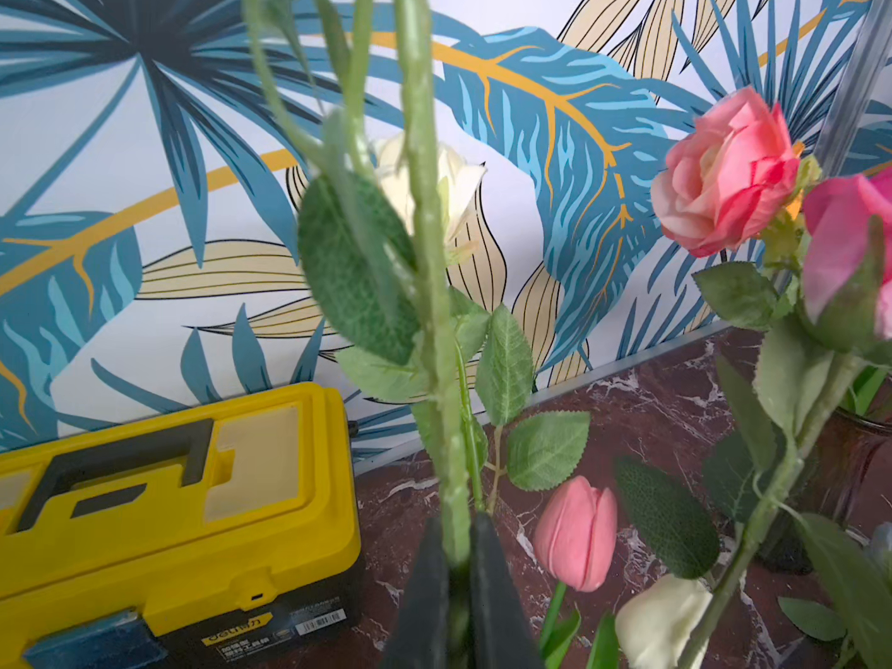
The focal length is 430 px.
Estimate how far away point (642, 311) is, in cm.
71.5
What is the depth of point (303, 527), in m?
0.315
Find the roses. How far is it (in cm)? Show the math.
Location: (725, 173)
Edge pixels: (684, 139), (774, 214)
Size in pixels = √((774 - 684)² + (214 - 139)²) = 117 px
Real size ≈ 5.8 cm
Depth = focal length × real size / size in pixels = 430 × 5.8 / 117 = 21.3 cm
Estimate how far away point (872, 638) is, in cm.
11.8
